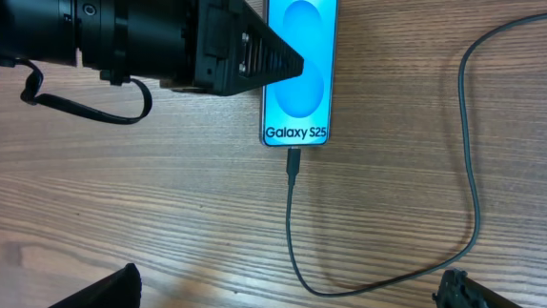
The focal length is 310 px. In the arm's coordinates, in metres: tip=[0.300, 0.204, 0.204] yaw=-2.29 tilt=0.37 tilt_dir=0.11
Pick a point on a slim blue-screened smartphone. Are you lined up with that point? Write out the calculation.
Slim blue-screened smartphone: at (302, 19)
Spot straight below the gripper: (352, 168)
Gap right in the image ≈ -0.043 m
Gap up in the image ≈ 0.128 m
Image right, in the arm's axes = (cos(yaw), sin(yaw)) = (cos(-2.29), sin(-2.29)) = (-0.659, -0.752)
Image up, in the arm's axes = (-sin(yaw), cos(yaw)) = (0.752, -0.659)
Move = gap right × image right + gap up × image up = -0.043 × (-0.659, -0.752) + 0.128 × (0.752, -0.659) = (0.125, -0.052) m
New position = tip + move = (0.300, 0.204) + (0.125, -0.052) = (0.425, 0.152) m
Distance to move = √(0.125² + (-0.052)²) = 0.135 m
Lined up (within 0.02 m)? 0.135 ≥ 0.02, so no
